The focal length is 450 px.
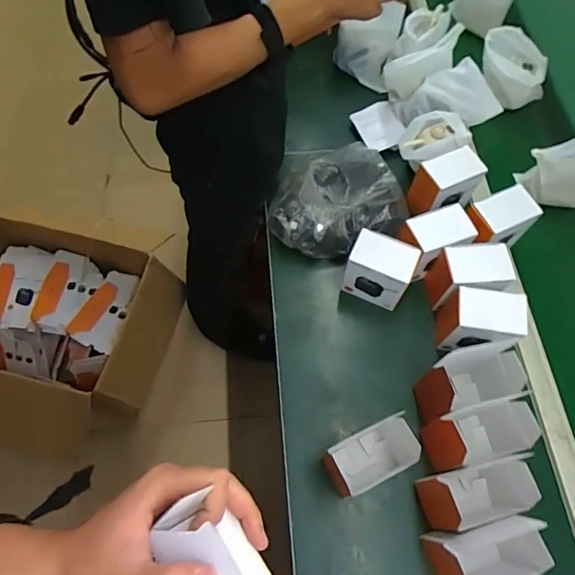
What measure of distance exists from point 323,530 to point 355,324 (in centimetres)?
31.7

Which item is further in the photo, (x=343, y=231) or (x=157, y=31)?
(x=343, y=231)

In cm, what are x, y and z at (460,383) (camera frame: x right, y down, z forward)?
(27.0, 15.0, 70.3)

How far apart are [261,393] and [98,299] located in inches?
22.49

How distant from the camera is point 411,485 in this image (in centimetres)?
64.8

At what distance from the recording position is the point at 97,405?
4.321 ft

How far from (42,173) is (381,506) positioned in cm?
202.5

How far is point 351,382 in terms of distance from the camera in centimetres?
74.6

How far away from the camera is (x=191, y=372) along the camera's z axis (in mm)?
1428

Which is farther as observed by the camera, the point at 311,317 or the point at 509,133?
the point at 509,133

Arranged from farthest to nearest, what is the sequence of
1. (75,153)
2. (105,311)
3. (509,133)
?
(75,153)
(105,311)
(509,133)

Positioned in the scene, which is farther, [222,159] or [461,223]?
[222,159]

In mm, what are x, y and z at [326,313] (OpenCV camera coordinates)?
(66, 45, 771)

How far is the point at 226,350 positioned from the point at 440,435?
37.00 inches

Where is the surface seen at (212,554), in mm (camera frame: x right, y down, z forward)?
(-43, 154, 259)

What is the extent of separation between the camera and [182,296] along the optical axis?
1306mm

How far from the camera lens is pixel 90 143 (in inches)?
76.91

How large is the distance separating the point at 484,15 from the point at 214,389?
1.23 meters

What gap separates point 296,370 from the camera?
757 millimetres

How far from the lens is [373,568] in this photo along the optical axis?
0.61 m

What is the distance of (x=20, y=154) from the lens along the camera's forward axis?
1987 mm

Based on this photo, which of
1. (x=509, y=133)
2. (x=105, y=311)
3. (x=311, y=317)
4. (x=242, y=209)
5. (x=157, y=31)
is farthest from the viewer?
(x=105, y=311)

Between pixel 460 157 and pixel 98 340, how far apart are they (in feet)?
3.46
